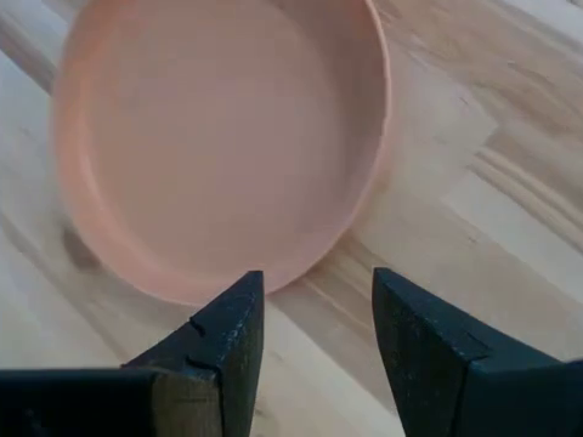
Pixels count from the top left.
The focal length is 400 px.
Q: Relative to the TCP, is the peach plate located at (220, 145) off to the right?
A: No.
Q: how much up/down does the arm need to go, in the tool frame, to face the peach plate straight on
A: Up by 0.019 m.
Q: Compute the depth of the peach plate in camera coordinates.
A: About 0.211 m.
